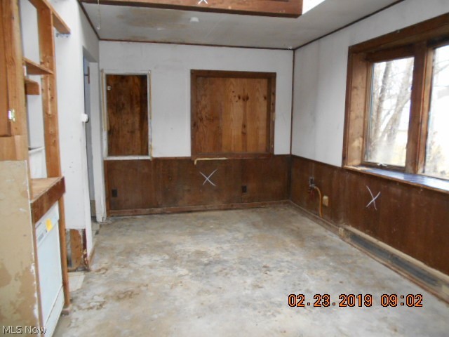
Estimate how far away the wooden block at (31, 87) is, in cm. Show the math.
Edge pixels: (29, 78), (29, 95)
Actual size ≈ 10.9 cm
Size in the image = 95 - 78 = 17 px
Focal length ≈ 340 px
Distance = focal length · actual size / size in the image = 340 · 10.9 / 17 = 218.0 cm
